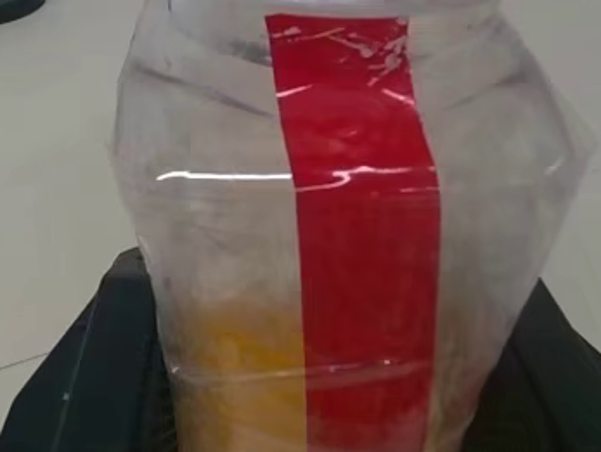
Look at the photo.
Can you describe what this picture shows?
A clear plastic package with a red stripe down it and something yellow-orange inside is seen close up between dark gripper fingers, over a pale surface.
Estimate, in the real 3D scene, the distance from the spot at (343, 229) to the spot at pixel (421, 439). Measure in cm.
2.4
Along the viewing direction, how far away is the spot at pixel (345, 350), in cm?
6.1
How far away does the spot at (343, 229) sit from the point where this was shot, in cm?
5.7
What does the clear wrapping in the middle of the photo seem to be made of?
Clear plastic
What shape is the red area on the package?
A long vertical strip
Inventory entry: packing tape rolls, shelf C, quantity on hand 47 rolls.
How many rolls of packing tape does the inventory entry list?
The entry lists 47 rolls of packing tape.
